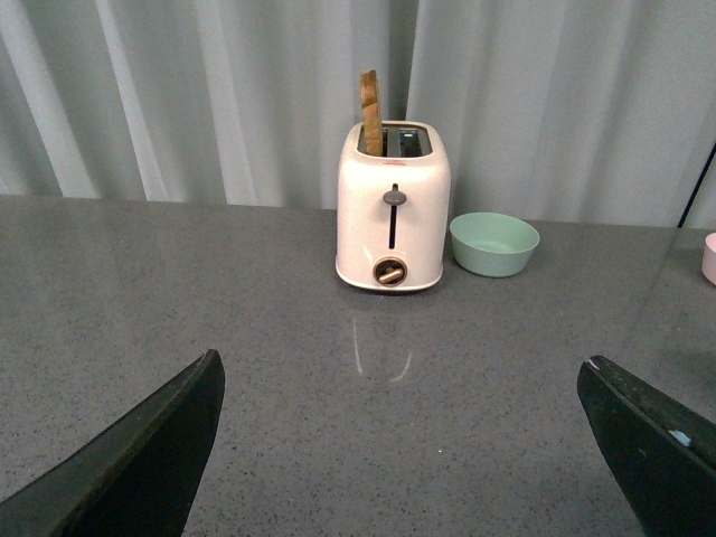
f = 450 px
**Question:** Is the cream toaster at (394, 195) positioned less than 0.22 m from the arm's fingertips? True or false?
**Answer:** False

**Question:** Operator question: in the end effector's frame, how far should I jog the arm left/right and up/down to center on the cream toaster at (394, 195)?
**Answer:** 0.029 m right, 0.090 m down

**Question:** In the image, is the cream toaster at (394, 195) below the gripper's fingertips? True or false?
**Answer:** False

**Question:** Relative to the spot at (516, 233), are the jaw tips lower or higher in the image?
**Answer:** Lower

